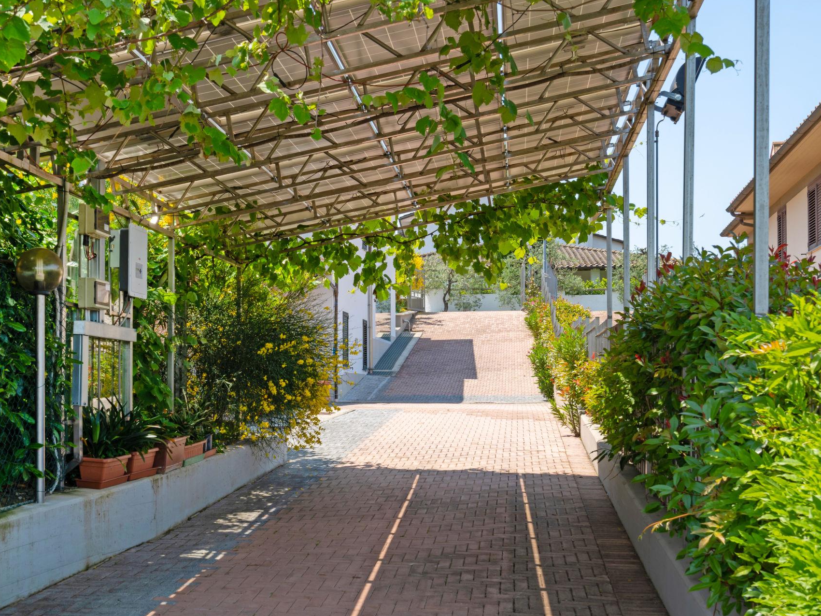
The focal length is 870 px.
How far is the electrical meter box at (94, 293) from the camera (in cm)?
740.6
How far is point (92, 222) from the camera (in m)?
7.711
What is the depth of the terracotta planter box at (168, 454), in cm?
824.2
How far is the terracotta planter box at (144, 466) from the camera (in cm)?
774.0
